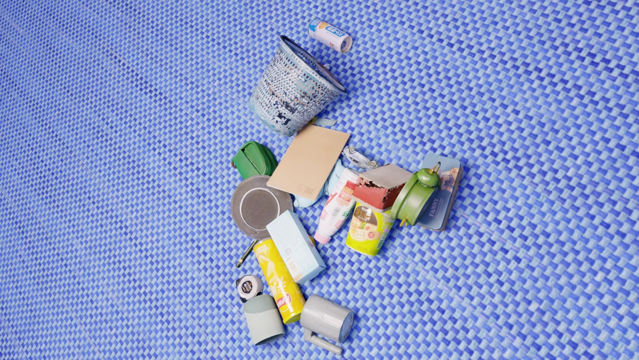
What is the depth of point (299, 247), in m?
1.119
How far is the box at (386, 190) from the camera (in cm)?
104.9
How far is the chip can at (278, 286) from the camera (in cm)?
116.2
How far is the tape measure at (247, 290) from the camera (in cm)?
121.5
